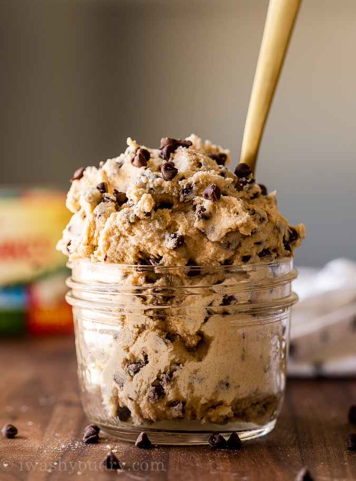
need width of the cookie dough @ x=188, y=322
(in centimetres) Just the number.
8.0
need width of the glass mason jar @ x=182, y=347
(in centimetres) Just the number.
7.8
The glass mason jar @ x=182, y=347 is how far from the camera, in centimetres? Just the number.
29.9
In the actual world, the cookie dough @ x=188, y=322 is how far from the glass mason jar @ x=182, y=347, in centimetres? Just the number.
1.0
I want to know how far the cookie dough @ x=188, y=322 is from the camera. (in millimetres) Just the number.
297
